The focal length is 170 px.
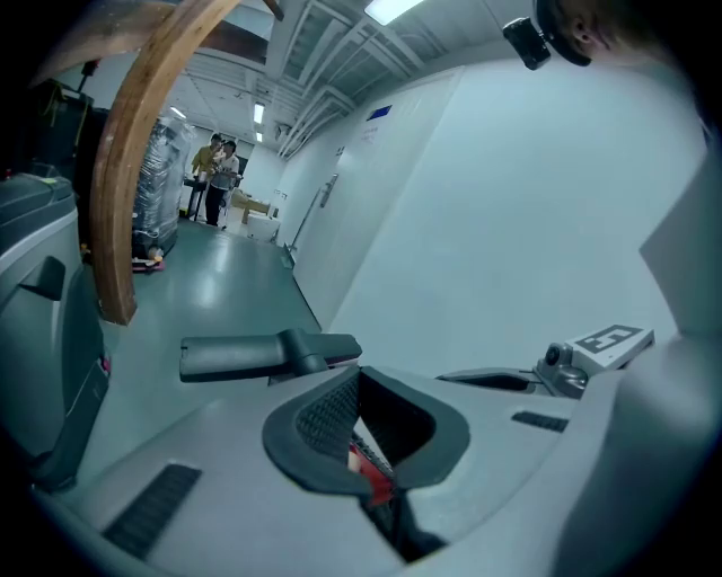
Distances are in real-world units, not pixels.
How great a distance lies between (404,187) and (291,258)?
178.4 centimetres

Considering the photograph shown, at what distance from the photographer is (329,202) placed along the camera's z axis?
145.3 centimetres

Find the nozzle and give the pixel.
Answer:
(266,354)

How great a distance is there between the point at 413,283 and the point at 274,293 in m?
1.226

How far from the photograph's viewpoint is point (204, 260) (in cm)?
134.3

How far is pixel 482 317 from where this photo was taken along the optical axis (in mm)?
487

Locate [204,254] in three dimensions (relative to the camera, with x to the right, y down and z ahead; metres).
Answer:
(-1.664, -0.333, 1.443)

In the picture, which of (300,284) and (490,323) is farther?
(300,284)

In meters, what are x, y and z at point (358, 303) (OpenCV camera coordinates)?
(-0.009, 0.106, 0.955)

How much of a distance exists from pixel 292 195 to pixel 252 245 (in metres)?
1.520

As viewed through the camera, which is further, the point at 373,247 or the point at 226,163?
the point at 226,163

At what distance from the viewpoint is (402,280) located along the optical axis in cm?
75.8

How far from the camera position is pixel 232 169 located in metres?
2.276

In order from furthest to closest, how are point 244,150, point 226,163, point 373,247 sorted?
point 244,150
point 226,163
point 373,247

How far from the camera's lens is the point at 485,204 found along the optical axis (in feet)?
1.682

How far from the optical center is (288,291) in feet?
5.087

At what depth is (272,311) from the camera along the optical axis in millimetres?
1201

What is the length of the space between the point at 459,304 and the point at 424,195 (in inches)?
20.69
